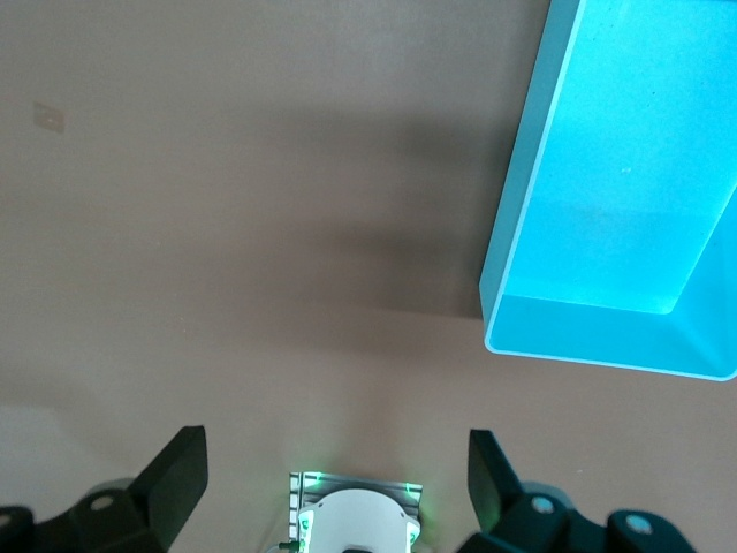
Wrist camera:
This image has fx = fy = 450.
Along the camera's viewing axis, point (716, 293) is 0.44 meters out.
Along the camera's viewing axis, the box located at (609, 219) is 0.45 meters out.
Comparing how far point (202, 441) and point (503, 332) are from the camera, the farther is point (503, 332).
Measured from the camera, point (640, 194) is 0.44 meters away.
